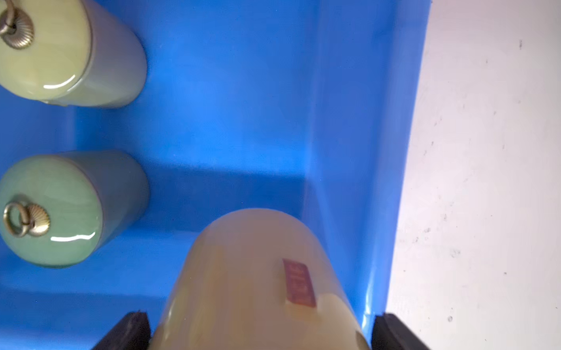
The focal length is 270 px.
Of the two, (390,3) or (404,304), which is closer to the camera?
(390,3)

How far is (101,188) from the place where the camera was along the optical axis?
0.196 metres

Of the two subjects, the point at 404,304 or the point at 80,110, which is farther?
the point at 404,304

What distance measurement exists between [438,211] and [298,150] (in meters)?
0.157

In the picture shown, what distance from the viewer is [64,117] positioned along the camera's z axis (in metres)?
0.253

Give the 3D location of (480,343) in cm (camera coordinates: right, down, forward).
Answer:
(22.3, 17.6, 30.7)

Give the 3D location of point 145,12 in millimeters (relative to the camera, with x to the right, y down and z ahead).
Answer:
(-129, -144, 249)

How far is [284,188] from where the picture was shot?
0.901ft

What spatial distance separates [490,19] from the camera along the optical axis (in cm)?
25.9

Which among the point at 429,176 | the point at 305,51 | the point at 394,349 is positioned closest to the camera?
the point at 394,349

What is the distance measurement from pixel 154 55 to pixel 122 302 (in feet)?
0.680

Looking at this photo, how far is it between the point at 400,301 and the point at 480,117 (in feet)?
0.639

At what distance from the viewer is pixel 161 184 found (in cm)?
27.1

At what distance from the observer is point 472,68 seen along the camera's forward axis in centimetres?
26.5

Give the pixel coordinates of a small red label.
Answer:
(297, 283)

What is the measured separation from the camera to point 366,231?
15.7 cm

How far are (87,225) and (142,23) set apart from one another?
18.2 cm

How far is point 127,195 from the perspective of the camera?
0.225m
